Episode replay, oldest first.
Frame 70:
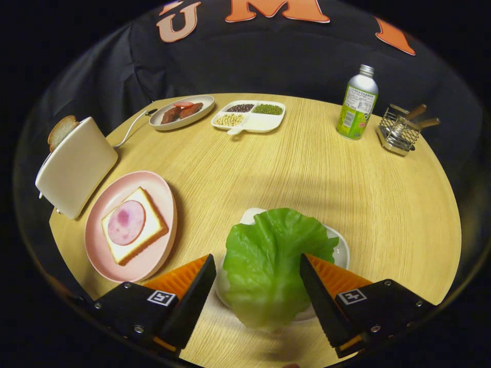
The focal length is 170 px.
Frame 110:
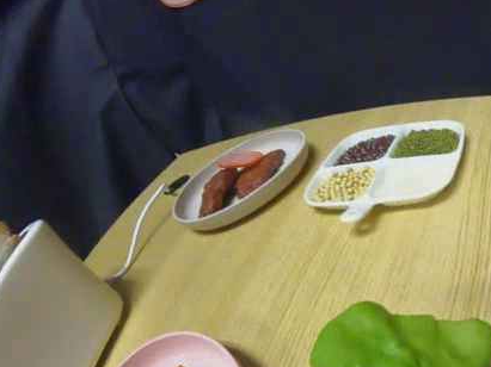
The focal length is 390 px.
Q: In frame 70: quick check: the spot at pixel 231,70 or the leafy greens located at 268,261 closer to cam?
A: The leafy greens located at 268,261 are closest.
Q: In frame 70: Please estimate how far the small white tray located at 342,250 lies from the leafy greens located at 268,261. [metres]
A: Estimated: 0.093 m.
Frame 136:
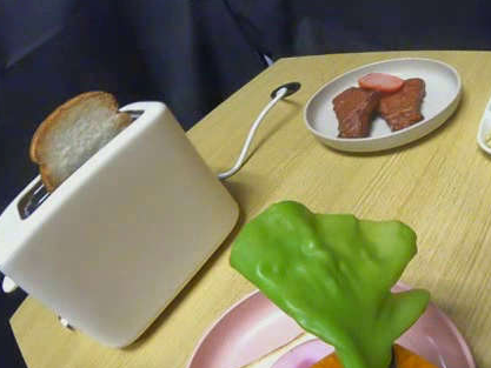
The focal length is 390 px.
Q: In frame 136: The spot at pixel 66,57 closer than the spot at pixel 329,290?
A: no
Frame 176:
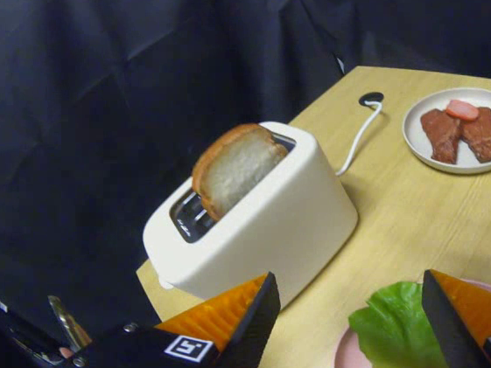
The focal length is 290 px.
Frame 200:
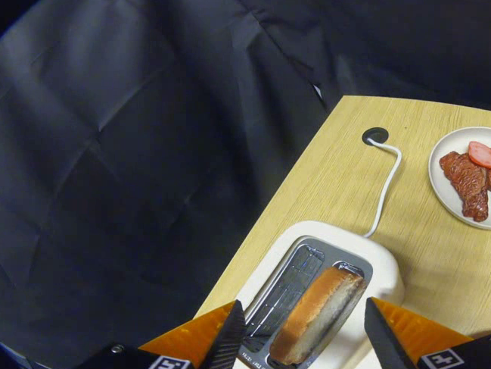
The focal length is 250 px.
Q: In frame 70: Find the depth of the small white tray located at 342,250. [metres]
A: Depth: 0.150 m.
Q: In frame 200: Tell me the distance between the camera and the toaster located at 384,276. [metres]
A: Its depth is about 0.147 m.
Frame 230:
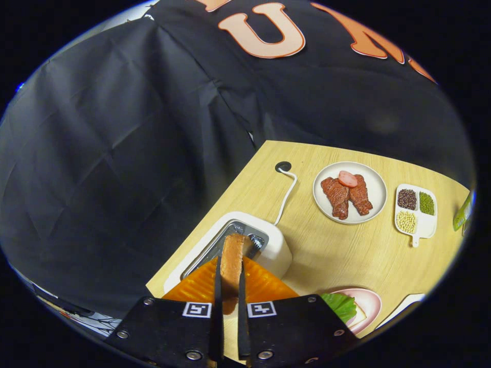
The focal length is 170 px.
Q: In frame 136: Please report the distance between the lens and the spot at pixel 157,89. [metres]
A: Depth: 1.046 m.
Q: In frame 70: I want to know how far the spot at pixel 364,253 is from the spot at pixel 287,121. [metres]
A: 0.329 m
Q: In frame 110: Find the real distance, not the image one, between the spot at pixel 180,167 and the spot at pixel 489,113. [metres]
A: My estimate is 0.615 m.
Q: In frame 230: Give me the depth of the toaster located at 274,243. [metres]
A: Somewhere near 0.208 m.
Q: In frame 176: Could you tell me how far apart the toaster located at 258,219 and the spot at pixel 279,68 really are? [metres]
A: 0.825 m
